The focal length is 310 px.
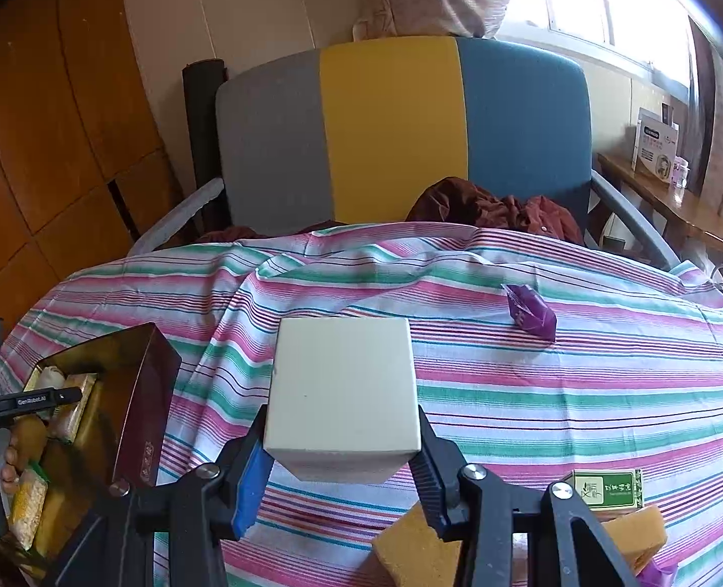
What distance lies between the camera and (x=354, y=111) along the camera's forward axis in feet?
2.41

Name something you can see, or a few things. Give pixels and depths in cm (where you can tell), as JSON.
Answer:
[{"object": "striped tablecloth", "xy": [549, 390], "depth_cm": 22.4}, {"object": "small green carton", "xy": [607, 489]}, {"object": "cream-coloured block", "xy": [342, 395], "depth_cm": 9.6}, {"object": "yellow sponge", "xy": [418, 567], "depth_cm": 11.2}, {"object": "purple wrapper", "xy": [531, 313], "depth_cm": 24.4}]

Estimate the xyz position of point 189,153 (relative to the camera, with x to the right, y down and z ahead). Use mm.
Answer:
(-767, -669, 1162)

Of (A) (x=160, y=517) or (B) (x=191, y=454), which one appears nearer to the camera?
(A) (x=160, y=517)

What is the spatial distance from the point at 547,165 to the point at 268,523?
3.006ft

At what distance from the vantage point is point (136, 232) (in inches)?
40.74

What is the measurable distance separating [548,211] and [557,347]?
0.44 metres

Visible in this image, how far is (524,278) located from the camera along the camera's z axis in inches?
12.29

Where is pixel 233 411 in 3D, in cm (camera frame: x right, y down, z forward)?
(-11.1, 10.1, 23.9)

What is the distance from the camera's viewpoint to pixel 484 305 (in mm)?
306

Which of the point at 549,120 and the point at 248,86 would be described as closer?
the point at 549,120

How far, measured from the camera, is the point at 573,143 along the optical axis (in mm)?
623

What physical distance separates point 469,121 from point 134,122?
1307 mm

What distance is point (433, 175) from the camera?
774mm

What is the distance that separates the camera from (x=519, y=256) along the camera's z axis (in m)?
0.33

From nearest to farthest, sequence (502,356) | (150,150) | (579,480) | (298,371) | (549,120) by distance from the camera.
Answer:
1. (298,371)
2. (579,480)
3. (502,356)
4. (549,120)
5. (150,150)

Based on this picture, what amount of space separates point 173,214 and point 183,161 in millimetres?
667

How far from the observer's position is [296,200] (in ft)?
2.96
